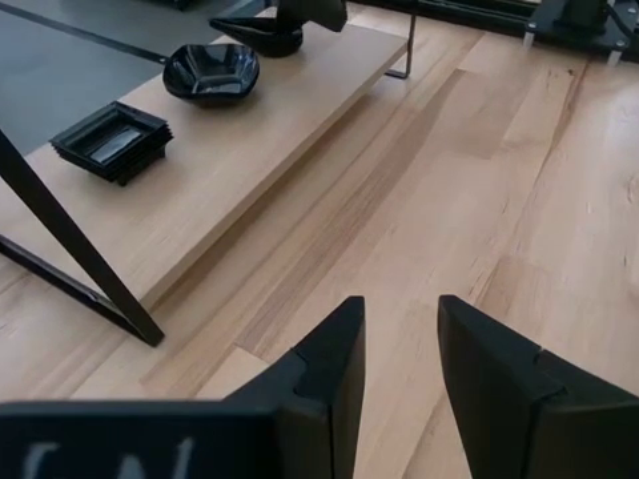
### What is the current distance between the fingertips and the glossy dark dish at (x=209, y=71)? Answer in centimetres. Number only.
36.7

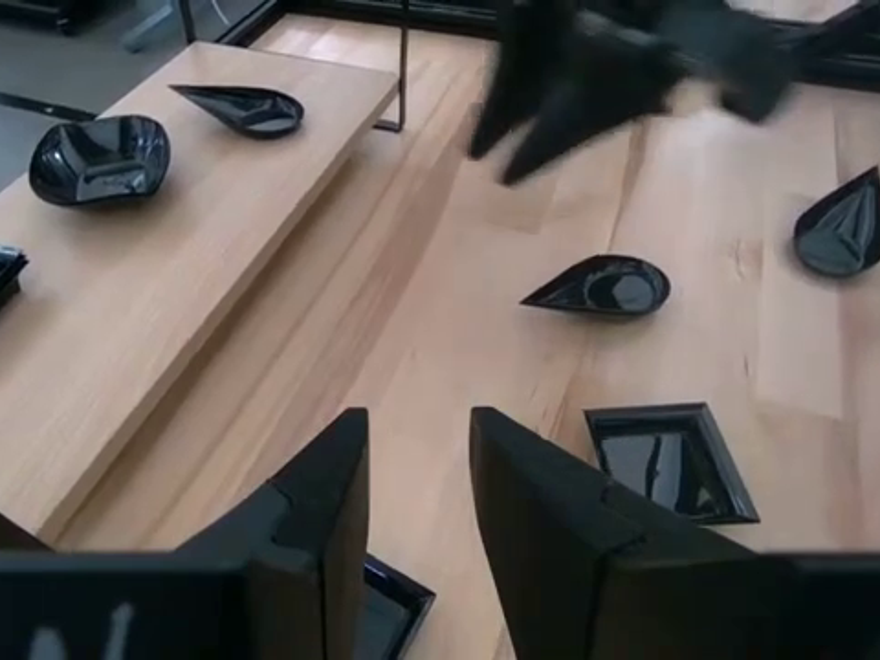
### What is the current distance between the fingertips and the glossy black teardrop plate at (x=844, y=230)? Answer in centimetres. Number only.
40.0

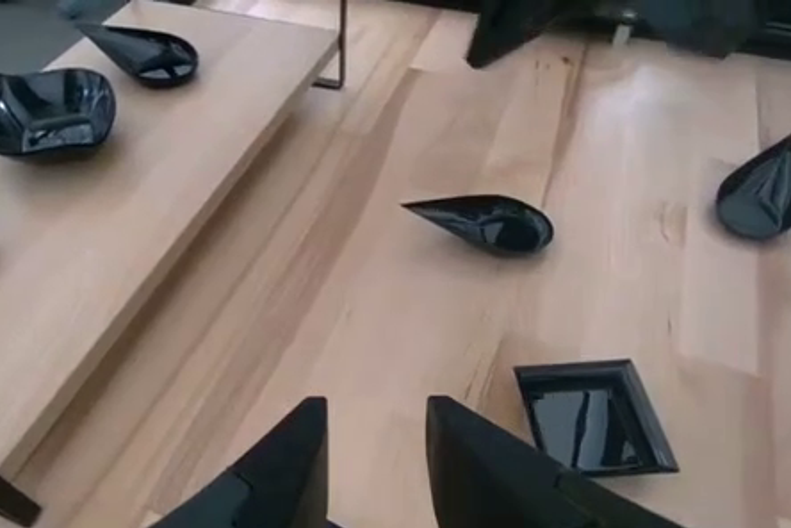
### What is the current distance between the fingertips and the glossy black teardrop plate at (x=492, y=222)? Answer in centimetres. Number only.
27.6

